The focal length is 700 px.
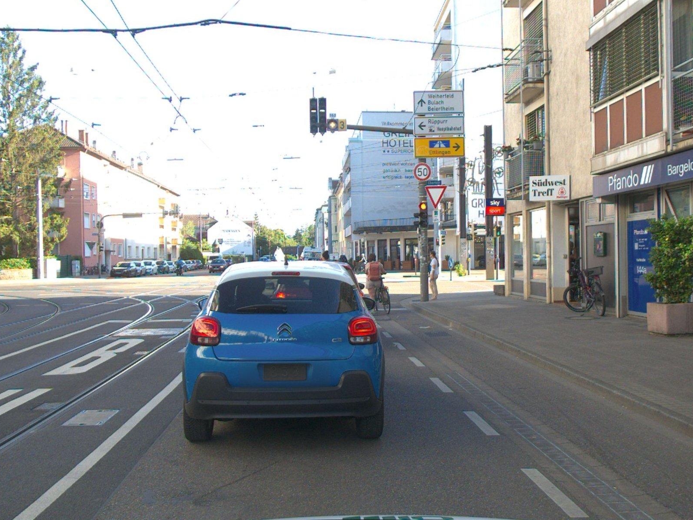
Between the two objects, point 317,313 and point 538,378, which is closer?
point 317,313

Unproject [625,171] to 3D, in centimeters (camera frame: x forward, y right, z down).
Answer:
(1337, 538, -163)

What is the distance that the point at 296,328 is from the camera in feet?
18.3

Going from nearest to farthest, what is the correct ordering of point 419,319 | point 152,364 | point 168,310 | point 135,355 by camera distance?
1. point 152,364
2. point 135,355
3. point 419,319
4. point 168,310

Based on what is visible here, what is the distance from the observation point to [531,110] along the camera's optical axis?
67.3 ft

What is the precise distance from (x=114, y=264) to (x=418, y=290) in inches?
2297

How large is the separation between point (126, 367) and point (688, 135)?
927 centimetres

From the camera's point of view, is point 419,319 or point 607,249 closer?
point 607,249

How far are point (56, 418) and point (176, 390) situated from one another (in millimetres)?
1661

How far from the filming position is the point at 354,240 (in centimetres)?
7416

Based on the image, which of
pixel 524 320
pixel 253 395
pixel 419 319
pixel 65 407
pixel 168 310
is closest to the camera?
pixel 253 395

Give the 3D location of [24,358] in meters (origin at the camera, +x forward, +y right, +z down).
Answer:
(11.00, -5.00, 1.46)

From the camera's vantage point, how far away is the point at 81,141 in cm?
7960

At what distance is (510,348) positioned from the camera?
1137cm

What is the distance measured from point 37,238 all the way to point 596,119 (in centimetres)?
6483

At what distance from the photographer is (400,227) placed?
66592 mm

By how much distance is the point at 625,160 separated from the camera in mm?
13122

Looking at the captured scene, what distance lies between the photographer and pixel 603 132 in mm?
14188

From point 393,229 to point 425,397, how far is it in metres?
59.7

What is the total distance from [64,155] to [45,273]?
973 cm

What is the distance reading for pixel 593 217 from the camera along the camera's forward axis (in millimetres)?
16502

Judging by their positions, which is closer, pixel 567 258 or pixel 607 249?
pixel 607 249

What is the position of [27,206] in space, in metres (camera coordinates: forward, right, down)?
(68.76, -31.07, -5.02)
